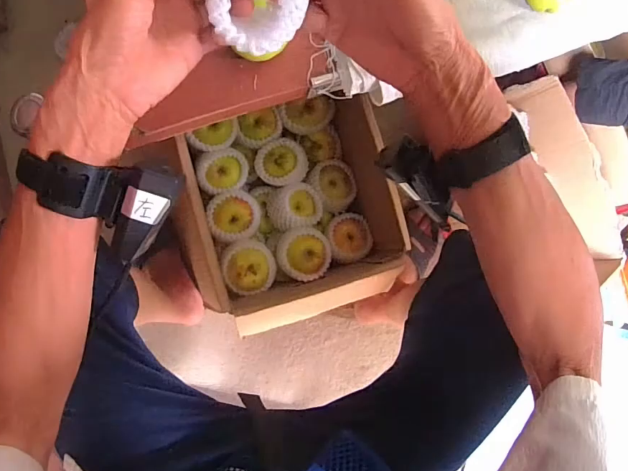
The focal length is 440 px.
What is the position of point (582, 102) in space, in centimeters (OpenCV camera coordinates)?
(55.0, -24.3, 73.4)

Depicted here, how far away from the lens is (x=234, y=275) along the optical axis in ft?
2.109

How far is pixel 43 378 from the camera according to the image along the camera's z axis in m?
0.258

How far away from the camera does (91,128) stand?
230 mm

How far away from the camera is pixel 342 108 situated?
2.350 ft

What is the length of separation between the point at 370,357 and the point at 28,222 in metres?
0.753

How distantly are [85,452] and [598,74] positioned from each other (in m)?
0.991

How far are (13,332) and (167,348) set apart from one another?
0.589 m

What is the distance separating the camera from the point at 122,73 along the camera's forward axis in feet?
0.747

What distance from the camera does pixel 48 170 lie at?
0.224 m

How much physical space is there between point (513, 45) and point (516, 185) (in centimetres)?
32.2

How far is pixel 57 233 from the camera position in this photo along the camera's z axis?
0.239 m

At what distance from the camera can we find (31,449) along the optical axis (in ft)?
0.805

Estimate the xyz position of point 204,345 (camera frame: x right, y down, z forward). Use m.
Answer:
(-0.202, 0.211, 0.800)

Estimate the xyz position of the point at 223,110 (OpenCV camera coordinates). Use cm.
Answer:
(-8.8, -12.4, 41.6)

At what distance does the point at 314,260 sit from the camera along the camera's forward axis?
2.217 feet
